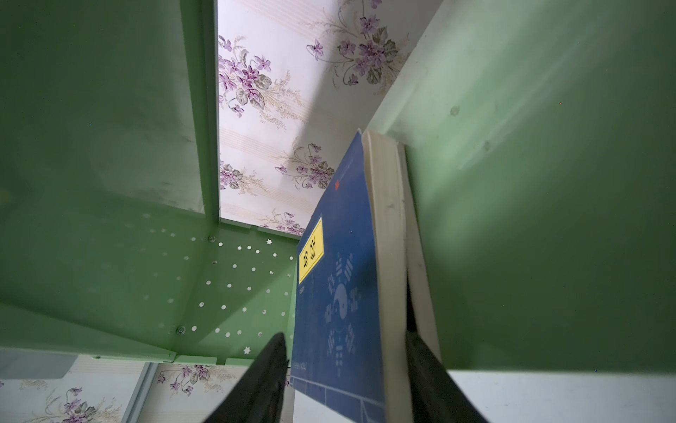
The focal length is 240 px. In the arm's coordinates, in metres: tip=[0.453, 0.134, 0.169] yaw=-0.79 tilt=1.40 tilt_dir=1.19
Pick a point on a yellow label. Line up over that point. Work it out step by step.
Yellow label: at (313, 250)
Going straight down, the gripper lands at: (366, 348)
Offset right in the image ≈ -0.080 m
Offset up in the image ≈ 0.084 m
Image right, in the arm's axes = (cos(yaw), sin(yaw)) = (cos(-0.79), sin(-0.79)) = (0.704, -0.710)
Image up, in the arm's axes = (-sin(yaw), cos(yaw)) = (0.710, 0.704)
Move = offset right · image right + offset up · image up = -0.080 · (0.704, -0.710) + 0.084 · (0.710, 0.704) = (0.003, 0.116) m
Goal = tip + move = (0.453, 0.134) + (0.003, 0.116) = (0.456, 0.250) m
Distance to move = √(0.003² + 0.116²) = 0.116 m
Lined up to begin with (within 0.02 m)? 0.116 ≥ 0.02, so no
